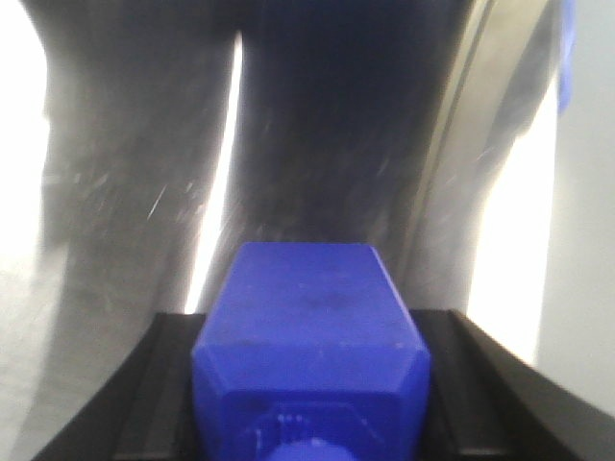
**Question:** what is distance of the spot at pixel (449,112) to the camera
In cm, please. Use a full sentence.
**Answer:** The spot at pixel (449,112) is at a depth of 31.2 cm.

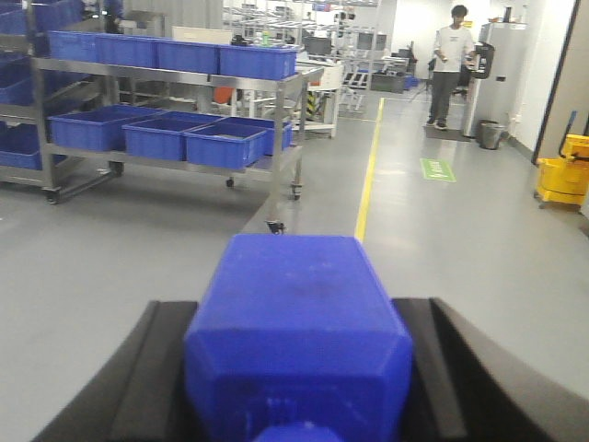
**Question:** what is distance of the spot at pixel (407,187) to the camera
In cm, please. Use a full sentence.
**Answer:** The spot at pixel (407,187) is at a depth of 360.6 cm.

